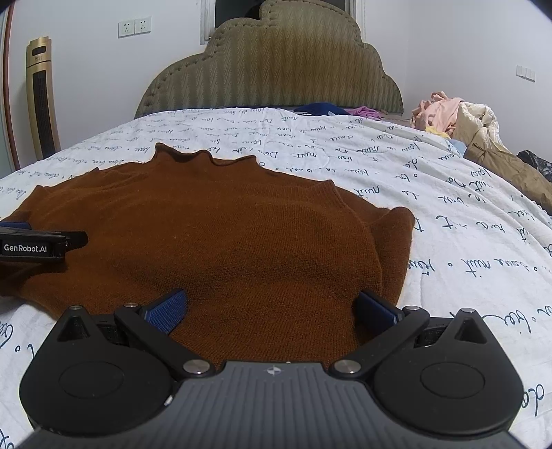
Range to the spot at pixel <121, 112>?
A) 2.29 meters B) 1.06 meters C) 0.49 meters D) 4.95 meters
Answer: B)
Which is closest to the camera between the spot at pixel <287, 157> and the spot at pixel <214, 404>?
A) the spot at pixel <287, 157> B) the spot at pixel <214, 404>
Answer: B)
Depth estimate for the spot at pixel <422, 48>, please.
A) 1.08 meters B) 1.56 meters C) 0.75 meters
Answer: B)
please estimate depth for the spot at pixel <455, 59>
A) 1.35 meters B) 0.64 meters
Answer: A)
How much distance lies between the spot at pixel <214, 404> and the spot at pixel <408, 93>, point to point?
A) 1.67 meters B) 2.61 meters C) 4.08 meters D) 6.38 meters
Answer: B)
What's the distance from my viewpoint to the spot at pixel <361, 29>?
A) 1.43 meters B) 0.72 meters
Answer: A)
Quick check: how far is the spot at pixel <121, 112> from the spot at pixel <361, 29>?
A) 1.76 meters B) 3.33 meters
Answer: A)
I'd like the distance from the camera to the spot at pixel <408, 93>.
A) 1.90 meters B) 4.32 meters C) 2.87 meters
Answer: A)
